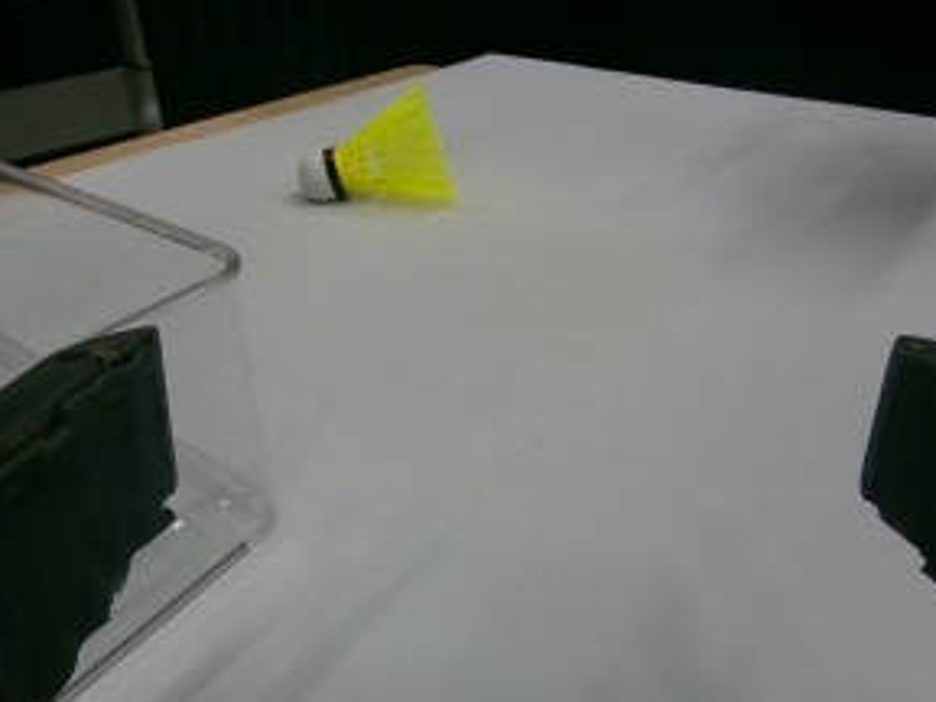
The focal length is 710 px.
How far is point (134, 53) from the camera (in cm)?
113.3
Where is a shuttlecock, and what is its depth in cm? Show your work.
Pixel: (385, 154)
Edge pixels: (300, 187), (439, 141)
Apparent size = √((439 - 300)² + (187 - 141)²) = 146 px
Physical size ≈ 7.9 cm
Distance = focal length × physical size / apparent size = 710 × 7.9 / 146 = 38.4 cm
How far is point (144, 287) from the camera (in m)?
0.181
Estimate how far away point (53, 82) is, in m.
1.185
